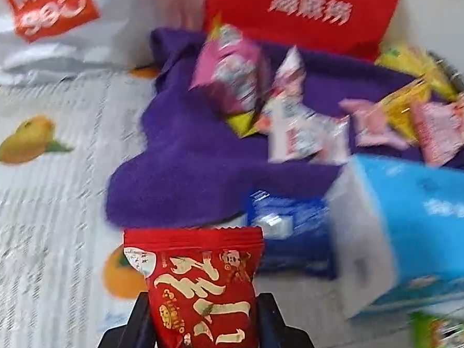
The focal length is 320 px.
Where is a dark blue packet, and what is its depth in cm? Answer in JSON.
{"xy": [295, 226], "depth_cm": 18.7}
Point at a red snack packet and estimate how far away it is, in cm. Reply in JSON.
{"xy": [197, 273], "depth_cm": 10.8}
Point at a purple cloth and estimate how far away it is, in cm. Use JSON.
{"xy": [194, 175], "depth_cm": 18.6}
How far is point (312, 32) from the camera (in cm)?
31.3
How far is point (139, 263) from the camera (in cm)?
11.3
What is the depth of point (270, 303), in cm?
10.8
